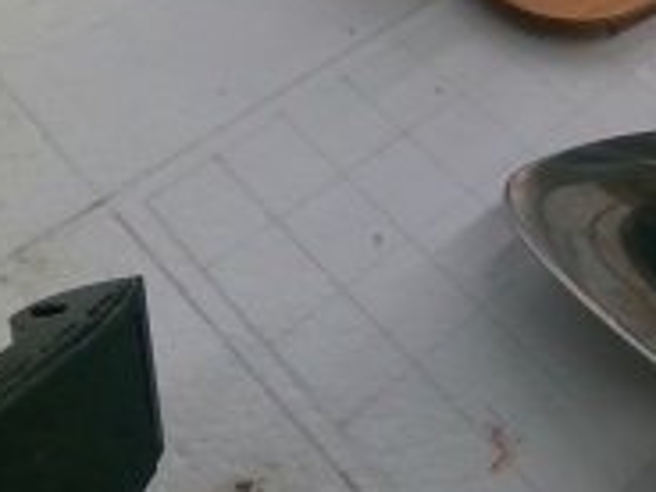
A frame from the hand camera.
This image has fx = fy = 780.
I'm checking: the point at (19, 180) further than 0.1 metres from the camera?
yes
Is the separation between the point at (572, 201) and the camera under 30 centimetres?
yes
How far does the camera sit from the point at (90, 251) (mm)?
181
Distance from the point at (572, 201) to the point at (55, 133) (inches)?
4.9
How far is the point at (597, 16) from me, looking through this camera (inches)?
7.7
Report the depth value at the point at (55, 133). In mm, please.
199
